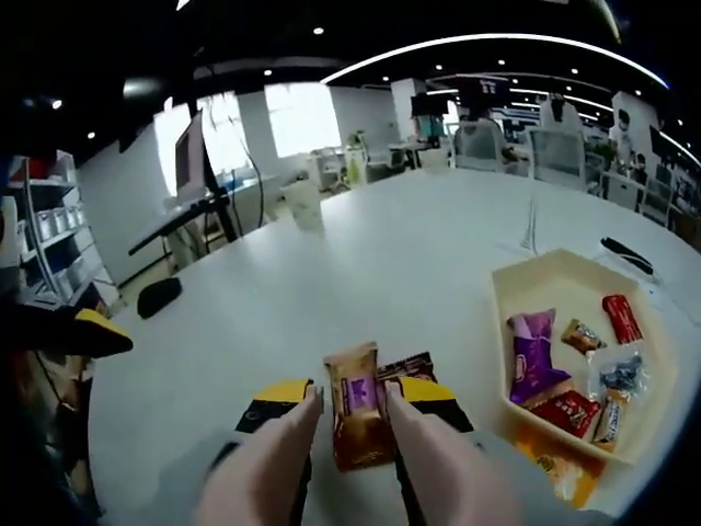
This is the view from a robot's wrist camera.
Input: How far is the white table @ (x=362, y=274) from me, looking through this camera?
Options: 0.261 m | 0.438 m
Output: 0.261 m
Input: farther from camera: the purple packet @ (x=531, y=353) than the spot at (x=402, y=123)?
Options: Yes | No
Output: No
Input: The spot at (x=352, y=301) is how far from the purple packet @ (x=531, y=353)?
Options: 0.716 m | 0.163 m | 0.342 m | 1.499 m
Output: 0.163 m
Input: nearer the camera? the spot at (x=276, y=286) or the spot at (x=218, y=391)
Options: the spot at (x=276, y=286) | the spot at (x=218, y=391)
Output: the spot at (x=218, y=391)
